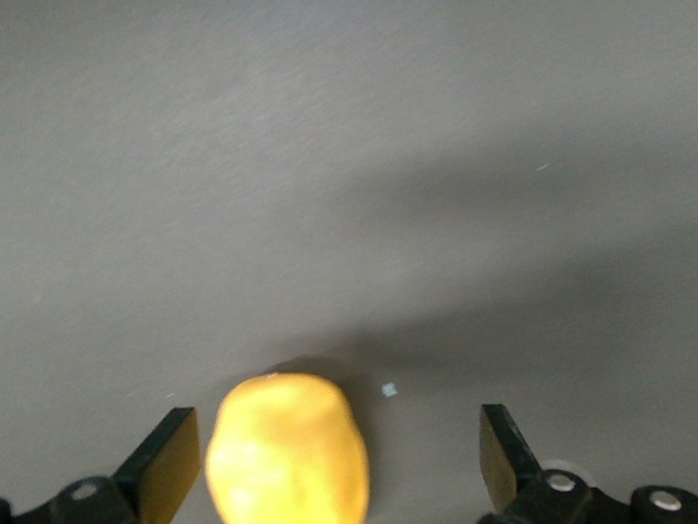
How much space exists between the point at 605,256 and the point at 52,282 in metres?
0.254

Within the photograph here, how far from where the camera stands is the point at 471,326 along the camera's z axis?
221mm

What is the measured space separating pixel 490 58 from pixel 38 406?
10.63 inches

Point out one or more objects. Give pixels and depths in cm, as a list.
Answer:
- potato (289, 463): 19.1 cm

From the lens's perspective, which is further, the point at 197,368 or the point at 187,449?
the point at 197,368

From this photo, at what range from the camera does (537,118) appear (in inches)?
7.76

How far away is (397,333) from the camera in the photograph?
0.737ft

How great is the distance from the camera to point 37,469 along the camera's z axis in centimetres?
26.0

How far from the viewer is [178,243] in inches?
8.82

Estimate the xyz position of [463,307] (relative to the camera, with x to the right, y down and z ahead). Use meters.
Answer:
(0.052, 0.020, 0.219)

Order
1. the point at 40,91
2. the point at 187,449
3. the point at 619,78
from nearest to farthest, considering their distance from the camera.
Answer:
the point at 187,449, the point at 619,78, the point at 40,91

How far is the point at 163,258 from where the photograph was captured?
0.226 m

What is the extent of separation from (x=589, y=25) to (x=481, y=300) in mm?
121

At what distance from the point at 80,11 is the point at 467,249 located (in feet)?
0.628

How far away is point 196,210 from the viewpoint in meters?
0.220

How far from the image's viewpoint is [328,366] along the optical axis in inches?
9.13

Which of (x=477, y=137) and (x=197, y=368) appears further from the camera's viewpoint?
(x=197, y=368)

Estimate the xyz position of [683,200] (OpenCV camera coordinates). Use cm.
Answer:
(14.3, -2.6, 19.9)
